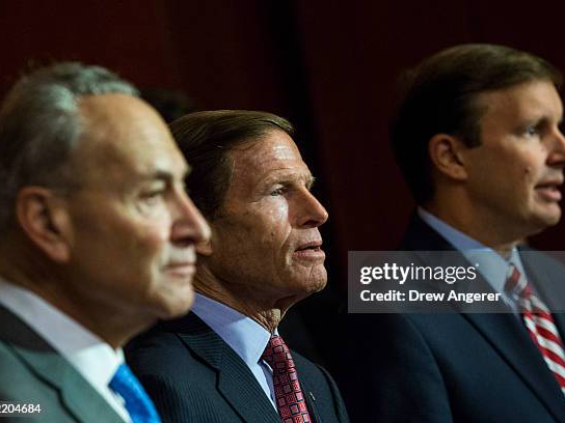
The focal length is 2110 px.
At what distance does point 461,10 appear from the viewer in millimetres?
7705

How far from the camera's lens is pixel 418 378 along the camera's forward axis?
4.67 m

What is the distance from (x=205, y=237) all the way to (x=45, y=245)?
29 centimetres

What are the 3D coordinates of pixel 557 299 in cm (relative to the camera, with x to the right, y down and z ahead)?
(73, 23, 563)

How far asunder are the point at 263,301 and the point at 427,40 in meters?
3.54

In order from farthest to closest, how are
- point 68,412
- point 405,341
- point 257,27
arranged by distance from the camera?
point 257,27 → point 405,341 → point 68,412

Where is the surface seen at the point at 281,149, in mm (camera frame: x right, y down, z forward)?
(-1, -127, 4340)

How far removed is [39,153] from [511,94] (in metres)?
2.70

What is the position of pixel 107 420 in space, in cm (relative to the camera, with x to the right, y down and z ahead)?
(-24, 29, 290)

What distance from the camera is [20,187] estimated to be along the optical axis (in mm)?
2908

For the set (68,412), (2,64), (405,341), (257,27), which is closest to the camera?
(68,412)

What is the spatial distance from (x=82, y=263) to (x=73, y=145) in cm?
17

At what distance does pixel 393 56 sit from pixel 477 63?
228cm

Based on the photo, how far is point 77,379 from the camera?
2903 millimetres

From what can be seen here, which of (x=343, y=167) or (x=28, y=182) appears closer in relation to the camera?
(x=28, y=182)

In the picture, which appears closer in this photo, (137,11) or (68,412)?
(68,412)

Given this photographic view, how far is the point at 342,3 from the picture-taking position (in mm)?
7644

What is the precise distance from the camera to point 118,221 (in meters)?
2.94

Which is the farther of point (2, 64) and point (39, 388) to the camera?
point (2, 64)

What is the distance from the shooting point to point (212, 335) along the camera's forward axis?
13.5 ft

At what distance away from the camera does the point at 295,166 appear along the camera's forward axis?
14.2 feet

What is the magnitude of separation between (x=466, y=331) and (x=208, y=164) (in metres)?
1.02

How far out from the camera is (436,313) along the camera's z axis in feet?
16.4
